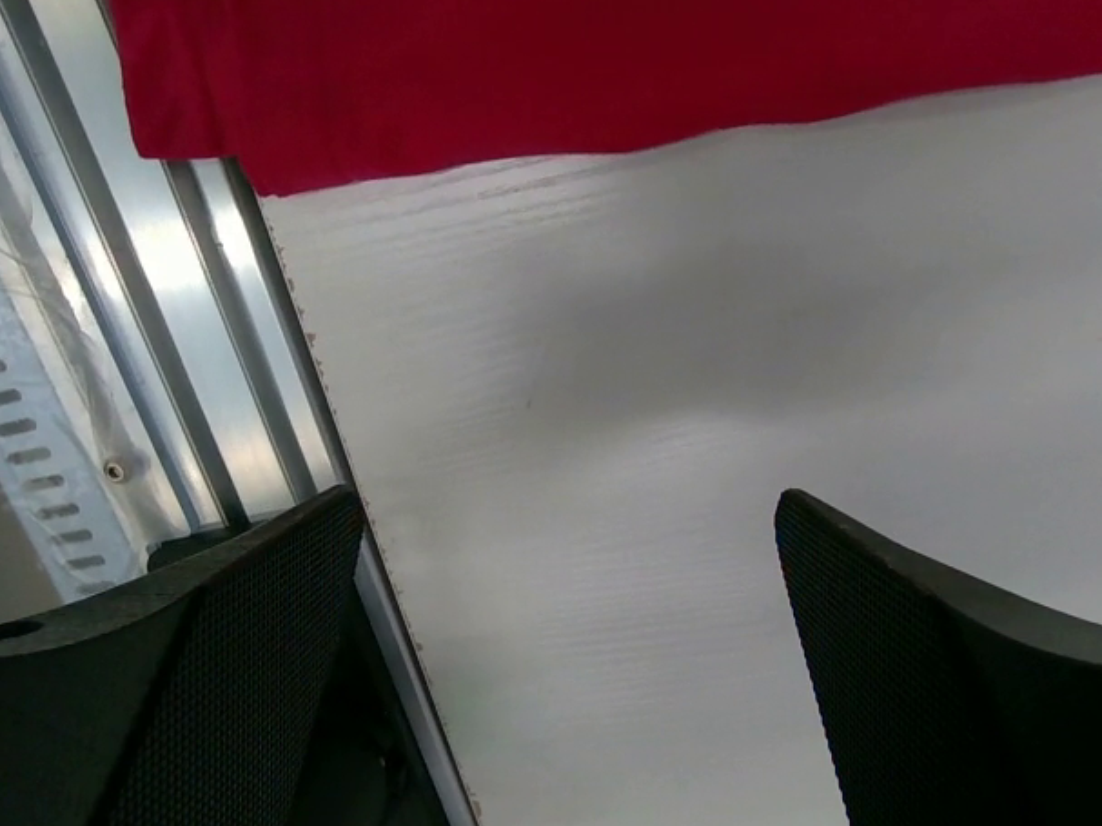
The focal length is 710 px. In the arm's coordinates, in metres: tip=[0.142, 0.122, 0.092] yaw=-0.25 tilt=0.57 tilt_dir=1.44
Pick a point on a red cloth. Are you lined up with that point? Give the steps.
Red cloth: at (325, 84)
Spot straight below the gripper: (588, 396)
Gap right in the picture: about -0.074 m
Gap up in the picture: about 0.092 m
Picture right, in the arm's axes = (cos(yaw), sin(yaw)) = (cos(-0.25), sin(-0.25)) = (0.969, -0.247)
Picture up, in the arm's axes = (-sin(yaw), cos(yaw)) = (0.247, 0.969)
Move = gap right * picture right + gap up * picture up = -0.074 * (0.969, -0.247) + 0.092 * (0.247, 0.969) = (-0.049, 0.107) m
Target = tip + move = (0.142, 0.122) + (-0.049, 0.107) = (0.093, 0.229) m
Distance to move = sqrt((-0.049)^2 + 0.107^2) = 0.118 m
Lined up (within 0.02 m)? 0.118 >= 0.02, so no
